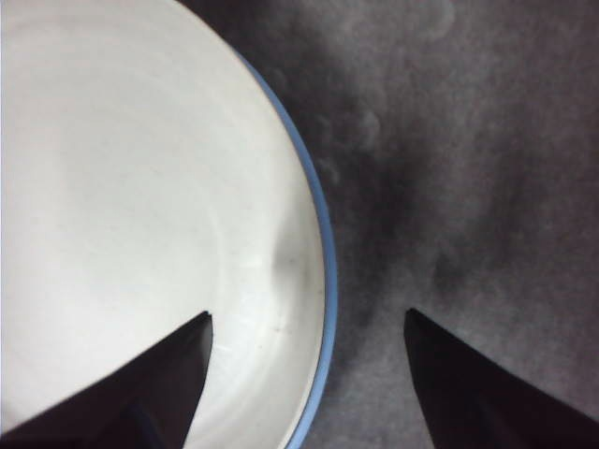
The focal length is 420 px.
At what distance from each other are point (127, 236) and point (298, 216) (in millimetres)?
75

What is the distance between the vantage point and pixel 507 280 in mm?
134

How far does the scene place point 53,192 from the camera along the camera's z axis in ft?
0.59

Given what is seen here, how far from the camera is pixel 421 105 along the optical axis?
14.1 centimetres

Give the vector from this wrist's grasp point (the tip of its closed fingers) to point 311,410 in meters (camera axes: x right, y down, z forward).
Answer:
(0.000, 0.028, 0.007)

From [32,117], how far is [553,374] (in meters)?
0.22

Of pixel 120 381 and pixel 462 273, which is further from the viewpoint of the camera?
pixel 462 273

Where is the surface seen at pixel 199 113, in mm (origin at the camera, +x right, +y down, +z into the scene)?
(-40, -41, 157)

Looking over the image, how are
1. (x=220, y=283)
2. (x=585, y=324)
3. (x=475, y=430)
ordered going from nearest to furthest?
(x=475, y=430), (x=585, y=324), (x=220, y=283)

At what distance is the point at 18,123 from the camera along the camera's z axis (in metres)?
0.18

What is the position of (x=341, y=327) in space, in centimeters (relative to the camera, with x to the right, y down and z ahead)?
(1.2, 3.7, 15.0)

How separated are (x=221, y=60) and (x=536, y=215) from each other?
0.368ft

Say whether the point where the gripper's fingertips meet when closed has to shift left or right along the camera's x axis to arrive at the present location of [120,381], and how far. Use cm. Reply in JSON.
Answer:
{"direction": "left", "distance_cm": 3.8}

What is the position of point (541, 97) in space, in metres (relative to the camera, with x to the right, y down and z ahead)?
(0.072, -0.039, 0.131)

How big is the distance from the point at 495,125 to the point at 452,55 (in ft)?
0.09

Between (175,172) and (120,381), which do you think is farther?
(175,172)

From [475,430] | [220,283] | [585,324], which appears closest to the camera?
[475,430]

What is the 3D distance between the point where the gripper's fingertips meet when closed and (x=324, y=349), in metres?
0.01

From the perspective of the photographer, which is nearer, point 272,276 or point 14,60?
point 272,276

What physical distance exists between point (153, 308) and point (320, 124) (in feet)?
0.32

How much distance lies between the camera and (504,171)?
0.13 meters

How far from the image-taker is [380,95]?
0.14 m

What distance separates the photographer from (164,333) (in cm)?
16.7

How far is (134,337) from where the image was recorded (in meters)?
0.17

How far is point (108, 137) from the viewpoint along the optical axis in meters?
0.17

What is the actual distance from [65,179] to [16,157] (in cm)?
2.7

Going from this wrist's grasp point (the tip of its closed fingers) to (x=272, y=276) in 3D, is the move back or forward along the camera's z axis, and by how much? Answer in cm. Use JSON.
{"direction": "forward", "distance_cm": 2.7}
